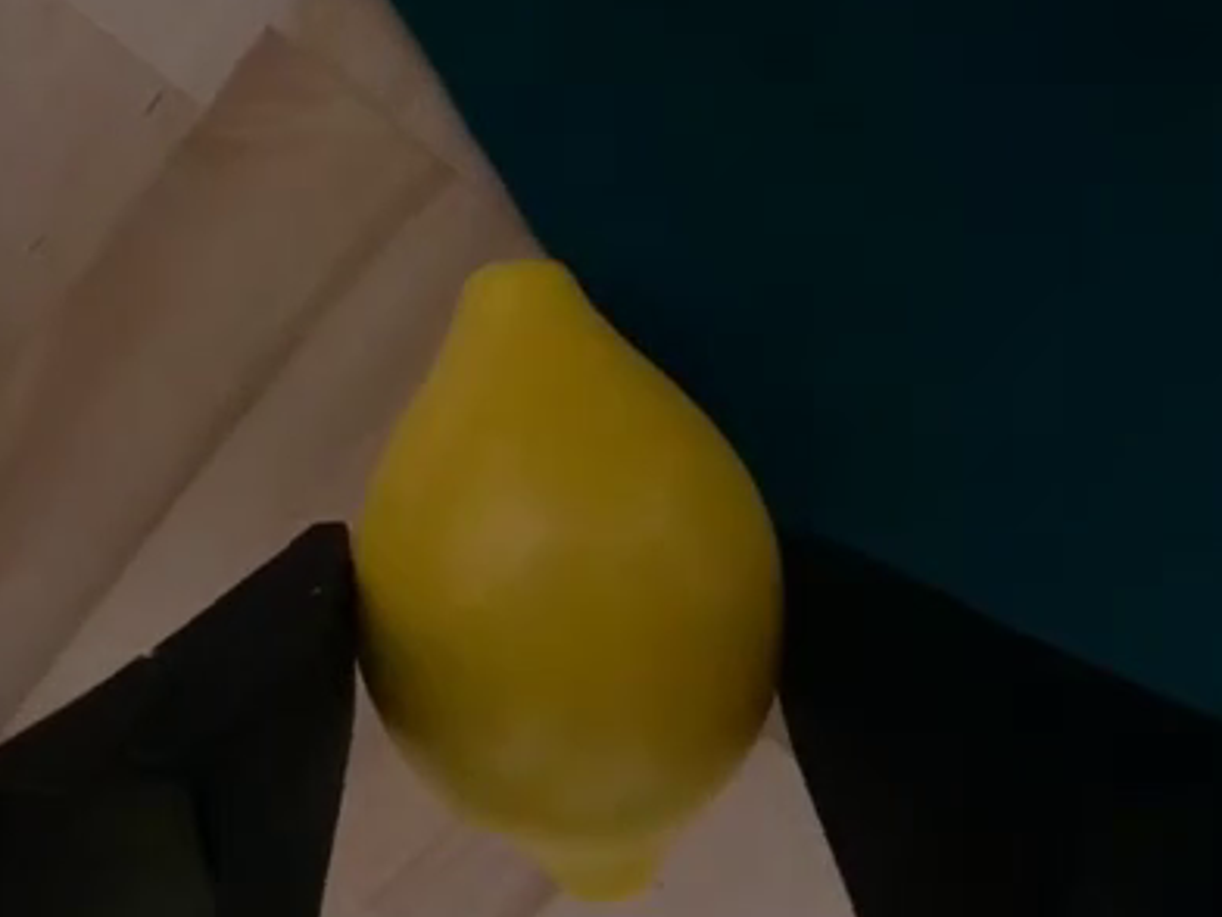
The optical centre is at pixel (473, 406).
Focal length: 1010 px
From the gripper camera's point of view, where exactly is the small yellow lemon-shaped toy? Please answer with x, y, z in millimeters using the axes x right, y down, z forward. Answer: (8, 11, 88)
